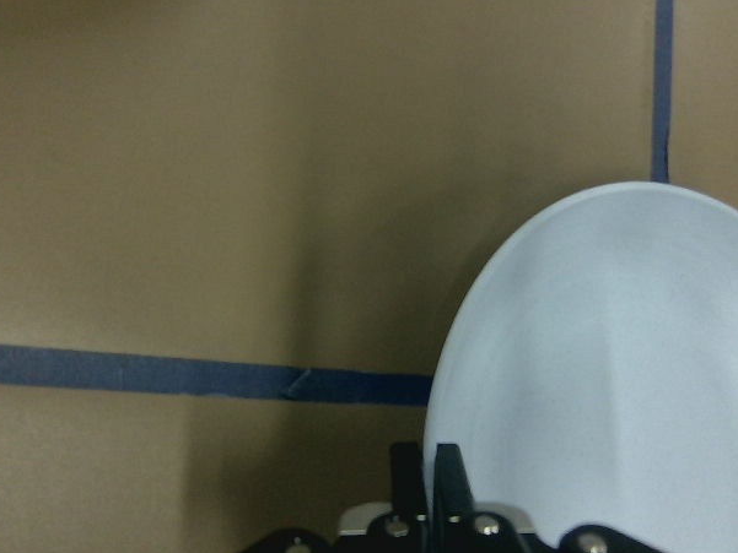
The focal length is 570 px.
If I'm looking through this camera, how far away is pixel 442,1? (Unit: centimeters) about 20.8 cm
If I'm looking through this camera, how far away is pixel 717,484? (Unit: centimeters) about 21.3 cm
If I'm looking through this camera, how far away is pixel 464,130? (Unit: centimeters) about 20.5 cm
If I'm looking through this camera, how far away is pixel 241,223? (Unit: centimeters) about 17.6 cm
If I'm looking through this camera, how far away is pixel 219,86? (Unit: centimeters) about 17.8 cm
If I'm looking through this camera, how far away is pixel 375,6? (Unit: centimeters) about 19.8 cm
